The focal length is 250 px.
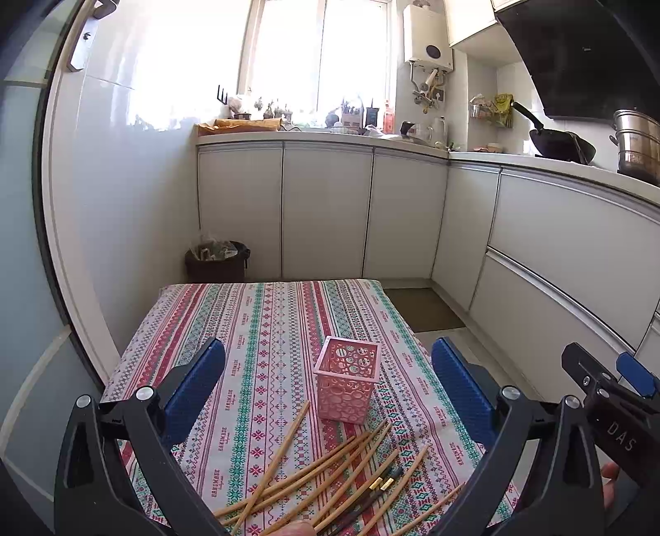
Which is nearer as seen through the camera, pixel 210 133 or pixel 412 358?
pixel 412 358

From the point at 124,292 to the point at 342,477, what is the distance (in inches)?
28.95

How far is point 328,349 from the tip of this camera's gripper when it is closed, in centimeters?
22.5

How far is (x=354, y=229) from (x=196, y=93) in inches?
41.13

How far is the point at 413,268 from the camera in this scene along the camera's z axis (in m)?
1.371

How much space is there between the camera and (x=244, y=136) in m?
1.006

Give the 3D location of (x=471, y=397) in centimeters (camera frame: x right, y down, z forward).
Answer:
(5.4, 4.8, 7.7)

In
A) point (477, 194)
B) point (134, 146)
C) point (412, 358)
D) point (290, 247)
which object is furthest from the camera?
point (290, 247)

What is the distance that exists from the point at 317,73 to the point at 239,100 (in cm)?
60.7

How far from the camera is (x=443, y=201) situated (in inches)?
46.97

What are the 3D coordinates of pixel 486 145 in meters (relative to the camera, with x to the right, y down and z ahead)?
(1.024, -0.812, 1.285)

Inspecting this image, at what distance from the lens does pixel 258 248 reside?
1250mm

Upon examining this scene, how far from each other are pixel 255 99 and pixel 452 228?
153.6 centimetres

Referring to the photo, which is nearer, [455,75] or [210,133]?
[210,133]

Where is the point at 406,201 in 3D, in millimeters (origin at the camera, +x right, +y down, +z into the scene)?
(381, -342, 1208)

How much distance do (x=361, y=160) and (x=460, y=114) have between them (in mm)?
895

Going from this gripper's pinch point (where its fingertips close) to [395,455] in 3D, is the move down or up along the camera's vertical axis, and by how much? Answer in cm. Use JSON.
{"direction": "down", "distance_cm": 21.3}

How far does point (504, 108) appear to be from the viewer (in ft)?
3.546

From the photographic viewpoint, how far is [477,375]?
0.269 ft

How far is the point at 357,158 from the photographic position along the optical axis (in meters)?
1.109

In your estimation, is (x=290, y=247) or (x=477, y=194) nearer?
(x=477, y=194)

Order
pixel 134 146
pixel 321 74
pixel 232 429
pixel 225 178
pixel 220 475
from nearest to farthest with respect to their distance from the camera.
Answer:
pixel 220 475
pixel 232 429
pixel 134 146
pixel 225 178
pixel 321 74

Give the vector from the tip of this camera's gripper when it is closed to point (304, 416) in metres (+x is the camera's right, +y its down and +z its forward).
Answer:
(-0.037, 0.182, 0.200)

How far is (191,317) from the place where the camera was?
0.519 meters

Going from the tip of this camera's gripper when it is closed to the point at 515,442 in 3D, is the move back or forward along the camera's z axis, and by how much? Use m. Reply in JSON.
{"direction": "back", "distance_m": 0.086}

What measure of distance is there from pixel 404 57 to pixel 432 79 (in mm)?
261

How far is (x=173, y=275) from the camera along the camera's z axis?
904 mm
